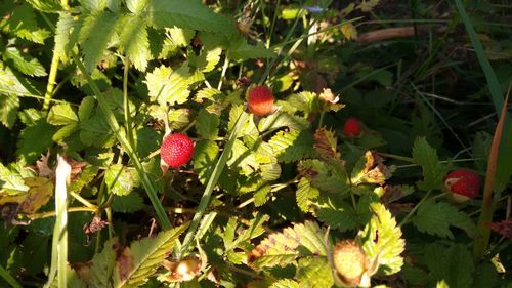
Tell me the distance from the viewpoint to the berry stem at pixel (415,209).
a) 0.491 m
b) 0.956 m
a

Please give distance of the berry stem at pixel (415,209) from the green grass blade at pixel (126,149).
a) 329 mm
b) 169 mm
b

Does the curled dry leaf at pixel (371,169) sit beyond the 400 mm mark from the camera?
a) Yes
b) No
a

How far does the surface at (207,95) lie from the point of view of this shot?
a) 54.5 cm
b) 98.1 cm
a

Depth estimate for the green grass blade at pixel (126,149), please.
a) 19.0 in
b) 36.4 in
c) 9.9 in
a

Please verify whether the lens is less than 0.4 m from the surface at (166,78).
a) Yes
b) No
b

